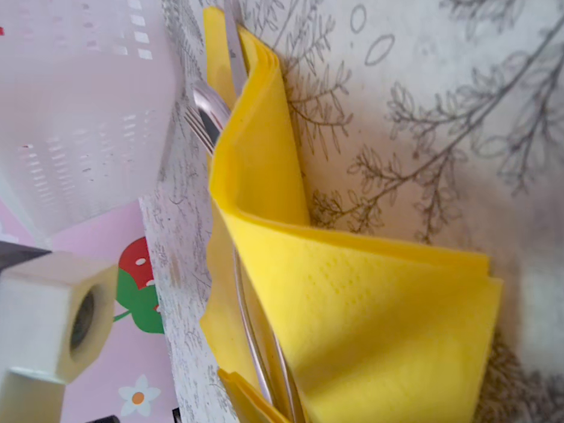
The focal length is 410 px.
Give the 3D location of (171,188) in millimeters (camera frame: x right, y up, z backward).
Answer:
(-95, 18, -384)

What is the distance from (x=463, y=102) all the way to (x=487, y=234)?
24mm

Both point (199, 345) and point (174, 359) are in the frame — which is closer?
point (199, 345)

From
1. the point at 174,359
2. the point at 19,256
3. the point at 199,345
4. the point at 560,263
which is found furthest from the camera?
the point at 174,359

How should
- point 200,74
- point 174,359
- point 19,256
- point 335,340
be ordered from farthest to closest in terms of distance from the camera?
1. point 174,359
2. point 200,74
3. point 19,256
4. point 335,340

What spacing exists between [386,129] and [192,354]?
39.3cm

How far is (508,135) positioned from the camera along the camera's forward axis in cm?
6.6

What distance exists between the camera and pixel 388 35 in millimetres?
90

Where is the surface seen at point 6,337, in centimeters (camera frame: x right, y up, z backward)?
(-7.4, -3.3, -12.1)

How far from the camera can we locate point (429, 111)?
0.269 feet

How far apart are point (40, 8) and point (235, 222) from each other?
7.68 inches

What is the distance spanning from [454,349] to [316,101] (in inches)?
3.10

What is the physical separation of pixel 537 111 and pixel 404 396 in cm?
6.0

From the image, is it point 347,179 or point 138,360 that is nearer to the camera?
point 347,179

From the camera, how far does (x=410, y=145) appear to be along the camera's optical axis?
3.49 inches

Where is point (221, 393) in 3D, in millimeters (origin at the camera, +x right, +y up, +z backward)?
(-46, -138, -329)

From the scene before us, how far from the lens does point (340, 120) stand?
0.113 m

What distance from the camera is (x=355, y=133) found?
0.354 ft

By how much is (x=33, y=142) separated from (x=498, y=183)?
0.245 metres

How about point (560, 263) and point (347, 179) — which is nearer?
point (560, 263)

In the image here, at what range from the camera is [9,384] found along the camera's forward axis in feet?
0.408

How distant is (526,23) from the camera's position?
0.060 m

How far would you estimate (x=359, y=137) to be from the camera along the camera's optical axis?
0.350 ft
